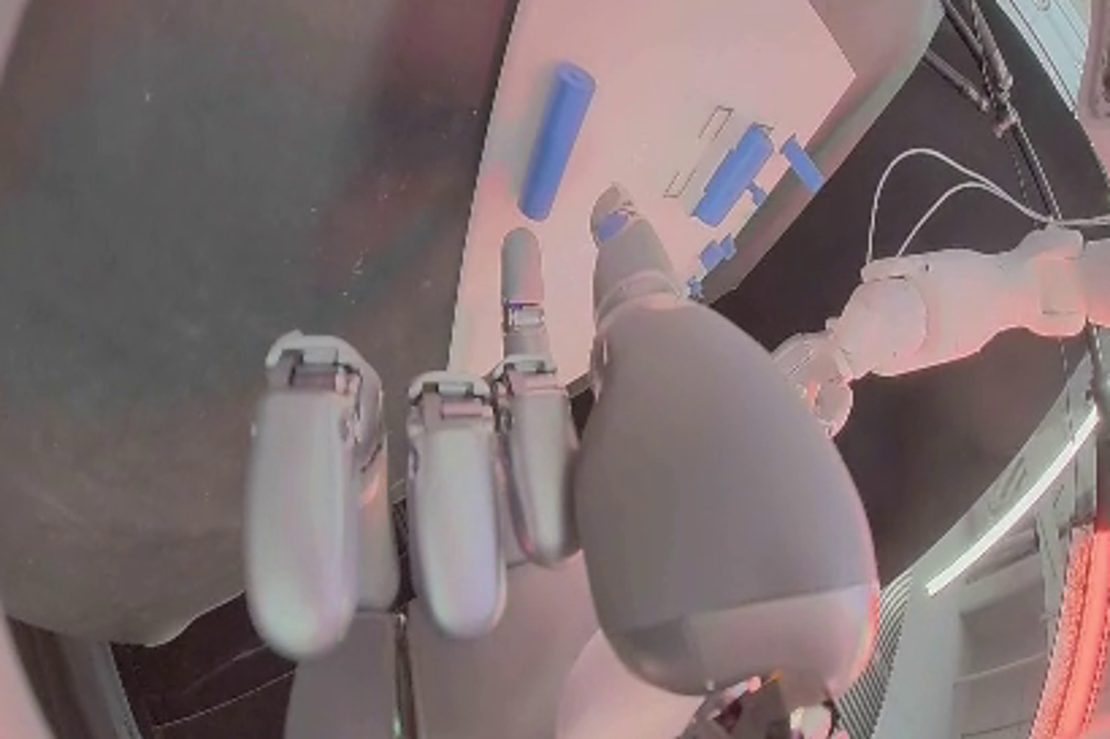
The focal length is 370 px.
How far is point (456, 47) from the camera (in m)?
0.09
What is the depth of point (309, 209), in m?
0.09
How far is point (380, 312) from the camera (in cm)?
14.7
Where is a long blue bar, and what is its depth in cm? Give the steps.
Position in the image: (556, 139)
Edge pixels: (535, 220), (577, 66)
Apparent size = √((577 - 535)² + (220 - 66)²) = 160 px
Real size ≈ 5.1 cm
Depth = focal length × real size / apparent size = 370 × 5.1 / 160 = 11.8 cm
